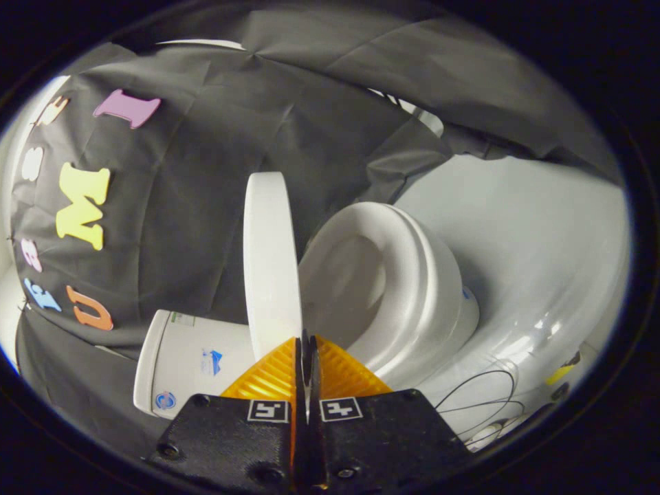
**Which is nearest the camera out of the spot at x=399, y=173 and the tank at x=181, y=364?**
tank at x=181, y=364

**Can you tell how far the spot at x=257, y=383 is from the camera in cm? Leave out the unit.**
8.1

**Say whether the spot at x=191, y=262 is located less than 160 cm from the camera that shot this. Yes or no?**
Yes.

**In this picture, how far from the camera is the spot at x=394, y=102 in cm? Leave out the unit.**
64.8

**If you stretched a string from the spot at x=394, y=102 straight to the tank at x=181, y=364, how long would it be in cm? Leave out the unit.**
115.2

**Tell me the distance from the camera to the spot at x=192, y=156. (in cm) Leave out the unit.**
66.4

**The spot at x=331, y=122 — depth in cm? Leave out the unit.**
74.7

